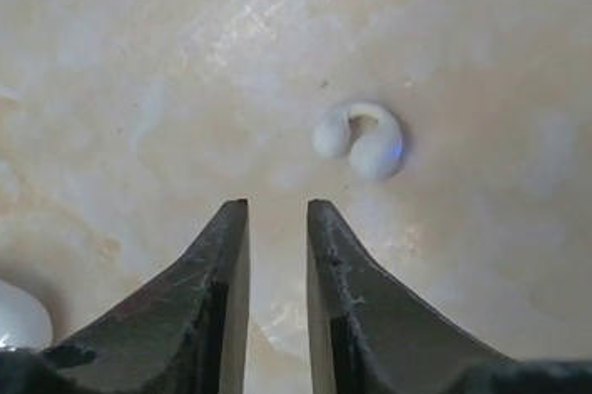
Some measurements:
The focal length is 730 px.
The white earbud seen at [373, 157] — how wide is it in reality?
Approximately 2.0 cm.
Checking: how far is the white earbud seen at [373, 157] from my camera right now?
Approximately 22.2 cm.
